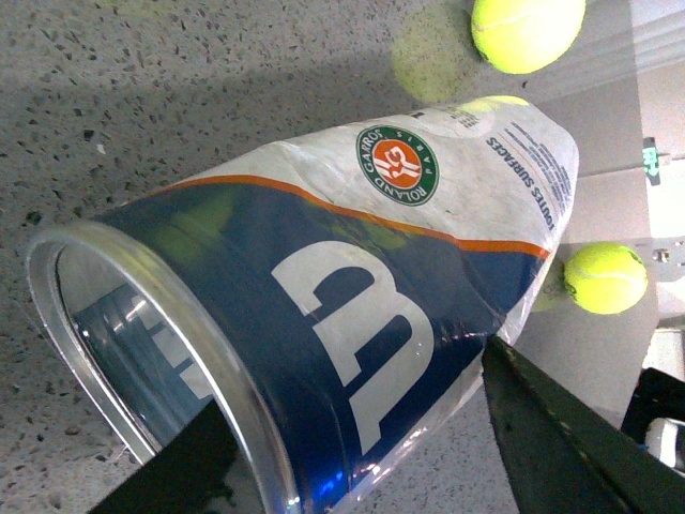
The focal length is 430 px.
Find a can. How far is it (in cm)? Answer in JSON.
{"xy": [301, 284], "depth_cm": 7.7}
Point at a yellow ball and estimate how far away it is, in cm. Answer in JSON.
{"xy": [519, 36], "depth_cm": 26.4}
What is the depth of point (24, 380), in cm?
9.8
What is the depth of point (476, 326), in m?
0.104
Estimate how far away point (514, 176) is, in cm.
14.9
